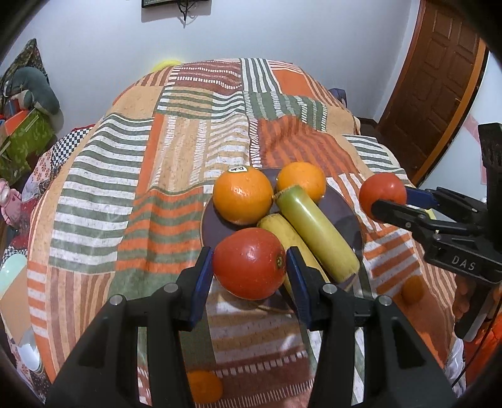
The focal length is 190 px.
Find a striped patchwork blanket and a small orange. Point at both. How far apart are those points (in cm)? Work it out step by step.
Striped patchwork blanket: pixel (115, 224), depth ≈ 20.7 cm
Small orange: pixel (306, 174), depth ≈ 22.3 cm
Gap across the image ≈ 25.1 cm
Depth gap = 22.3 - 20.7 = 1.6 cm
Total distance = √(gap across the image² + depth gap²) = √(25.1² + 1.6²) = 25.2 cm
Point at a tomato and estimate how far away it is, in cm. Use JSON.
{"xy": [382, 186], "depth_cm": 14.0}
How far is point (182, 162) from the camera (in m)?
0.286
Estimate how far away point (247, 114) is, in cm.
36.7
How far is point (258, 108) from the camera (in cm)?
39.7
